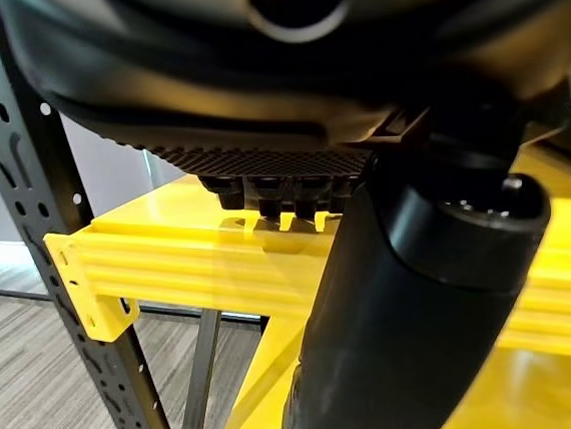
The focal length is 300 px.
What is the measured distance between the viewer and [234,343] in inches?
38.59

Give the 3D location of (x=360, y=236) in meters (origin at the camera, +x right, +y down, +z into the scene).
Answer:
(0.018, 0.005, 0.072)

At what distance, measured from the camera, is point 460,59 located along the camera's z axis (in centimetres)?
5.1

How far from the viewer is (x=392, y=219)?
0.064 meters

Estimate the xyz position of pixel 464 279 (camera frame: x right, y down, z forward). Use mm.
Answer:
(37, 14, 62)

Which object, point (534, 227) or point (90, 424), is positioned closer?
point (534, 227)

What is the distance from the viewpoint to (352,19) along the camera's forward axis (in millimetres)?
47

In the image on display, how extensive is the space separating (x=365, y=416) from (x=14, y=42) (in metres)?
0.110

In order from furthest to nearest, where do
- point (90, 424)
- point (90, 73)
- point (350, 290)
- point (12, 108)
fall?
point (90, 424), point (12, 108), point (350, 290), point (90, 73)

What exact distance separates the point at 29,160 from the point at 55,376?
0.941 metres

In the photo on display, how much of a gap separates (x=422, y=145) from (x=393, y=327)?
0.137ft

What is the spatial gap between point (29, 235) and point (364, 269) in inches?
11.50

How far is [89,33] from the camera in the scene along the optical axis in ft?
0.156

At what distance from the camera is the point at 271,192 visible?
113mm

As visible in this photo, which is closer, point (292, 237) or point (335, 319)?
point (335, 319)

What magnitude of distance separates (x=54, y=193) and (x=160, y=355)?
821 millimetres

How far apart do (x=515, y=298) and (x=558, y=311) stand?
115mm

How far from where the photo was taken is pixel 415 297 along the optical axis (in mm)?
66

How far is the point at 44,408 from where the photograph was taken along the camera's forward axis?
30.04 inches

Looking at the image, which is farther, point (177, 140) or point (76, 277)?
point (76, 277)

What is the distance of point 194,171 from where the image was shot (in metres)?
0.092

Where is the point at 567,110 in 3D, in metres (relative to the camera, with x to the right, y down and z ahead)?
(0.055, -0.020, 0.060)

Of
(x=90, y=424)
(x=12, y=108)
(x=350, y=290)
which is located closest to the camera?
(x=350, y=290)
